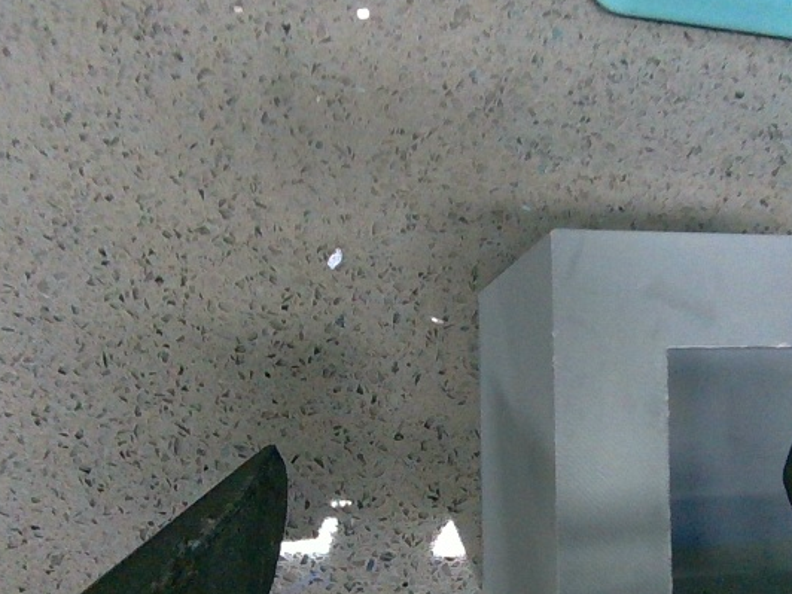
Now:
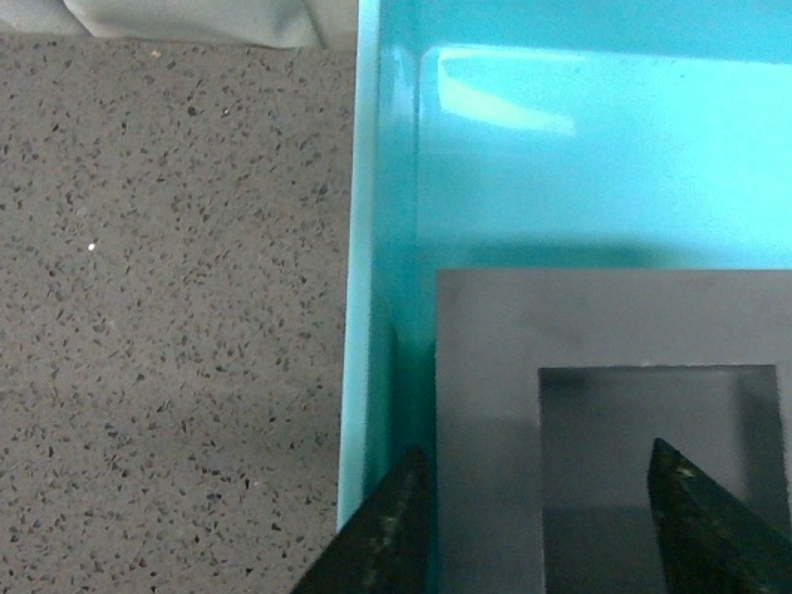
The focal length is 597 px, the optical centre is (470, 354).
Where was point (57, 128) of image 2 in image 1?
out of view
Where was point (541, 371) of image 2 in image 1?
moved
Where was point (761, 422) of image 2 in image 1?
moved
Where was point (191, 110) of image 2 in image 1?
out of view
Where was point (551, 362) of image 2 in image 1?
moved
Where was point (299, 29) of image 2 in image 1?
out of view
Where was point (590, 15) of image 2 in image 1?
out of view
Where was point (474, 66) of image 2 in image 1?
out of view
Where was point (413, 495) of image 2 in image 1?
on the gripper
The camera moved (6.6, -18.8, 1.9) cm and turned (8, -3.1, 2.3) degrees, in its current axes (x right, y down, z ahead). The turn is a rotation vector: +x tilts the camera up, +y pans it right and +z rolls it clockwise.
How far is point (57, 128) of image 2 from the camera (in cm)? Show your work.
Same point in image 1: out of view, so can't triangulate
Estimated depth ≈ 20.5 cm
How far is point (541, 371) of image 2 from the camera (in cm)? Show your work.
Same point in image 1: it moved, so can't triangulate
Estimated depth ≈ 11.7 cm
